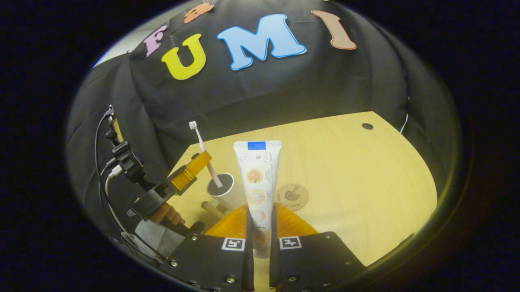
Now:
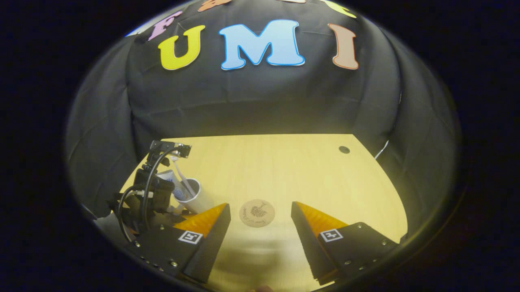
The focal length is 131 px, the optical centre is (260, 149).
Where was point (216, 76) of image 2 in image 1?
[229, 77]
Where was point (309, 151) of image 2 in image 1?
[333, 133]
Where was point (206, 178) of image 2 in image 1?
[238, 171]
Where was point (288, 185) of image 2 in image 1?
[318, 167]
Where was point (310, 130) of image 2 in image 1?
[331, 114]
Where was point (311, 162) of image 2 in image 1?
[338, 143]
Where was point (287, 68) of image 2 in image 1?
[293, 58]
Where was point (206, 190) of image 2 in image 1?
[239, 182]
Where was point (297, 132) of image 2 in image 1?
[319, 117]
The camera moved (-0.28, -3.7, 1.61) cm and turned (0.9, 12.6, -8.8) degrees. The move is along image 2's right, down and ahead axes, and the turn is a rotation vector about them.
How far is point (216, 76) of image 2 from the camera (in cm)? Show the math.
Same point in image 1: (229, 77)
Lens distortion: too large to triangulate
Estimated depth: about 47.3 cm
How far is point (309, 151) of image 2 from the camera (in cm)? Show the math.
Same point in image 1: (333, 133)
Lens distortion: too large to triangulate
Estimated depth: about 51.5 cm
